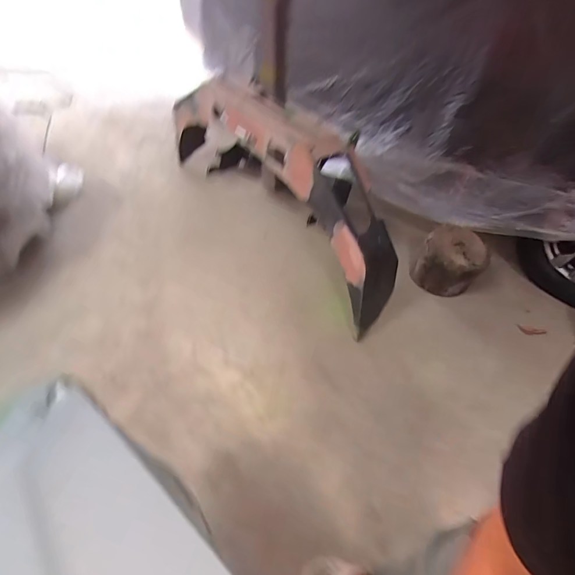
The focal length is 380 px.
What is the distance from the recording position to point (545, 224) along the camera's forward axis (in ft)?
5.396

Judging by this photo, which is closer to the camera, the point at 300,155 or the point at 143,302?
the point at 300,155

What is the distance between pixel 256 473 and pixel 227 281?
2.598 feet

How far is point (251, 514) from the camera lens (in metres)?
1.090

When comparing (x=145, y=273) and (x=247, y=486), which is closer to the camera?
(x=247, y=486)

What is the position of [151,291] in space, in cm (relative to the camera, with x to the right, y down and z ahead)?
(-58.0, 1.6, 161.9)

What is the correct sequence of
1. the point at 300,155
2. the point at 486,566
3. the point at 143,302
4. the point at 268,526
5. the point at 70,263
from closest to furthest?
1. the point at 486,566
2. the point at 268,526
3. the point at 300,155
4. the point at 143,302
5. the point at 70,263

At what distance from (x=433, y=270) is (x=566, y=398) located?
712mm

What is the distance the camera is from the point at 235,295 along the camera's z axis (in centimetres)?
163.2

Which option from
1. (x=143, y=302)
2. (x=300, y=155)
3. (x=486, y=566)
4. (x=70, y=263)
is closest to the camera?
(x=486, y=566)

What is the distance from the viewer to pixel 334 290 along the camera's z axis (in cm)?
172.5

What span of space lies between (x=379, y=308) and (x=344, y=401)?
418 millimetres

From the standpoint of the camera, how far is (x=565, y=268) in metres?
1.762

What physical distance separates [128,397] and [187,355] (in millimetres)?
249

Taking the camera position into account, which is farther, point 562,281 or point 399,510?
point 562,281

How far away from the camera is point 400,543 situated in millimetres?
1060

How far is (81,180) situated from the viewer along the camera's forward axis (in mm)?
2135

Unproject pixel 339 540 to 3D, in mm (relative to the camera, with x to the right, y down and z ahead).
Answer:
(145, 714, 1070)

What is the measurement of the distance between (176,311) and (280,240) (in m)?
0.604

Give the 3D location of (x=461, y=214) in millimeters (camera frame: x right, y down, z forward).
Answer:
(873, -366, 1899)

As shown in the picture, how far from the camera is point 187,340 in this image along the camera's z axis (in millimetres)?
1482

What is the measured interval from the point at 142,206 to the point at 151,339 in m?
0.749

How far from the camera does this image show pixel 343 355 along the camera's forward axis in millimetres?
1542
